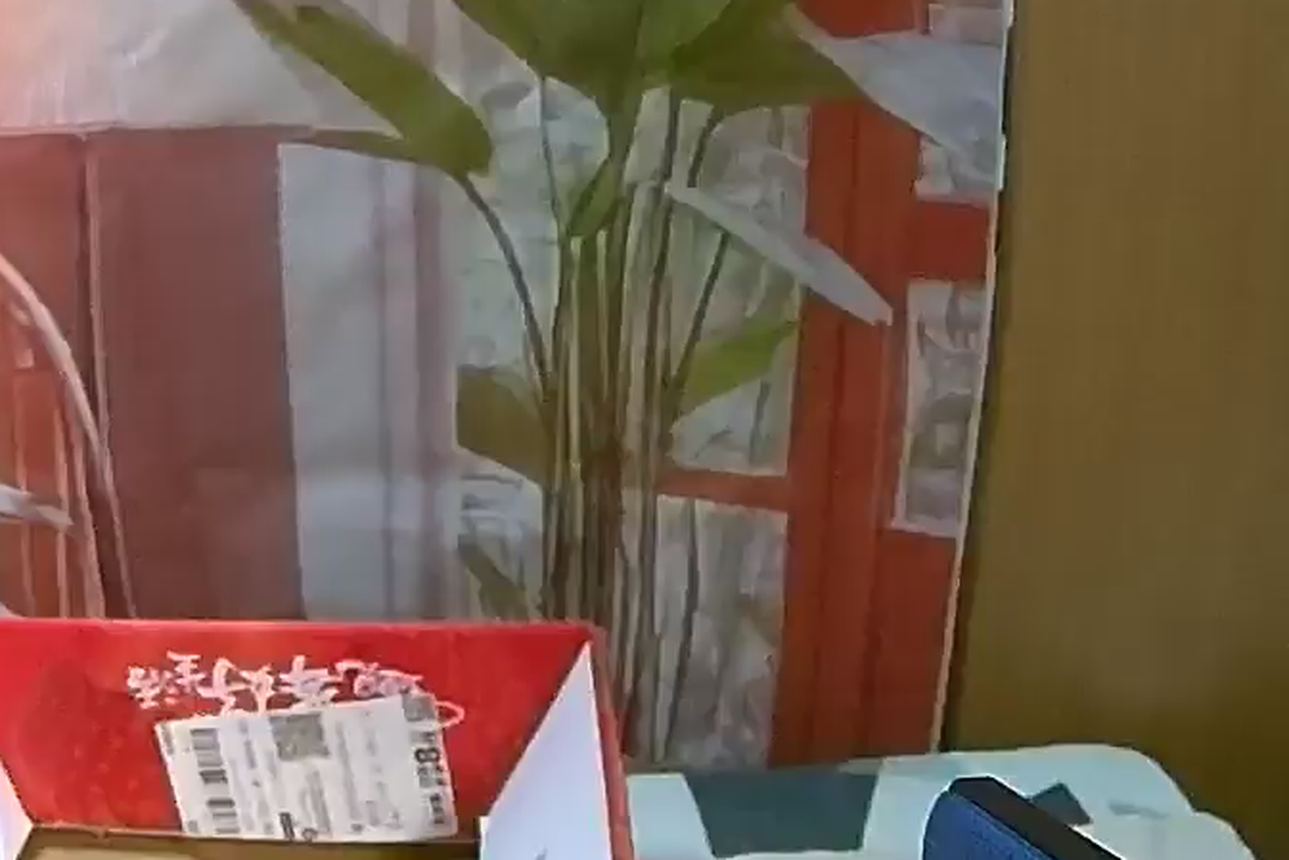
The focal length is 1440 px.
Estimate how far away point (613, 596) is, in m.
0.84
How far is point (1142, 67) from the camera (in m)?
0.69
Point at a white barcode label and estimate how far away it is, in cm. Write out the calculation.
Position in the image: (309, 774)
Opposite edges: (171, 790), (447, 763)
Apparent span = sqrt((447 - 171)**2 + (790 - 763)**2) = 277 px
True span ~ 13.4 cm
Distance = focal length * true span / apparent span = 1440 * 13.4 / 277 = 69.7 cm
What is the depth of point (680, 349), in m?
0.79
